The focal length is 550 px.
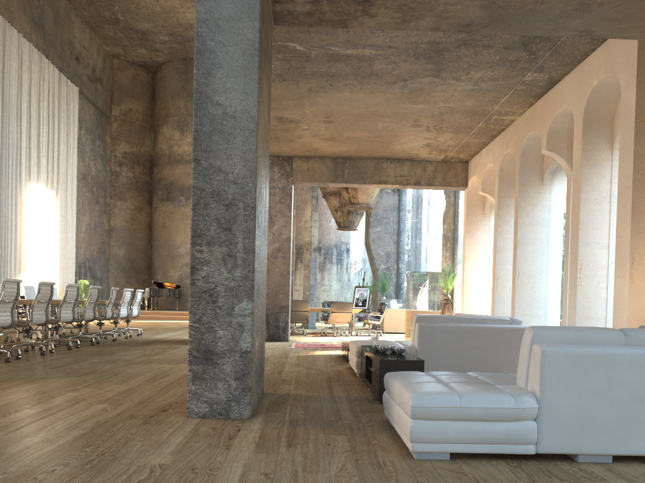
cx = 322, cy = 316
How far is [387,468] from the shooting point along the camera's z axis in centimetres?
276

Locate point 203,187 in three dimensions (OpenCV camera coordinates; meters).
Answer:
(-0.81, -0.88, 3.80)

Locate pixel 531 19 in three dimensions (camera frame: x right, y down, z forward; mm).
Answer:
(1763, -2507, 4675)

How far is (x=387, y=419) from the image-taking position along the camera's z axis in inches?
156

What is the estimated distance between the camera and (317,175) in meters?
11.5

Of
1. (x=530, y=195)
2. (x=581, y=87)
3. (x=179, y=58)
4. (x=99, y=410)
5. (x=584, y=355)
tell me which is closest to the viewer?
(x=584, y=355)

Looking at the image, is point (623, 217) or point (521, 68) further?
point (521, 68)

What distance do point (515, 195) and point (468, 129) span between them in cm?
152

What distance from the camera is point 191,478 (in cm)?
252

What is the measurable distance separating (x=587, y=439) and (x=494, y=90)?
6.19m

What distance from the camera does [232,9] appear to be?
3773mm

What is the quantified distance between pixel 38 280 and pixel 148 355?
39.6ft

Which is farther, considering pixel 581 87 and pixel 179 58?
pixel 179 58

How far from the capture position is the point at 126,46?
77.4 feet

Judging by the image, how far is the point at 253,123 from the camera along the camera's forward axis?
149 inches

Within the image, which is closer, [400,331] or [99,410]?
[99,410]

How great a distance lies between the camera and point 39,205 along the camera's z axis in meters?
17.9

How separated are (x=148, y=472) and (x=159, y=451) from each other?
36cm

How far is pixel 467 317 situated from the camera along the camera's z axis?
20.8 feet

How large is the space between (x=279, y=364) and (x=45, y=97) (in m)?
16.0

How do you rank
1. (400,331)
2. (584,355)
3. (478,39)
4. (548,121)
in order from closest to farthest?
(584,355) < (478,39) < (548,121) < (400,331)

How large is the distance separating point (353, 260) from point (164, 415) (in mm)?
21921

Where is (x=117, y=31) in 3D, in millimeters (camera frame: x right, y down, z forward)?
(-8232, -11465, 22225)
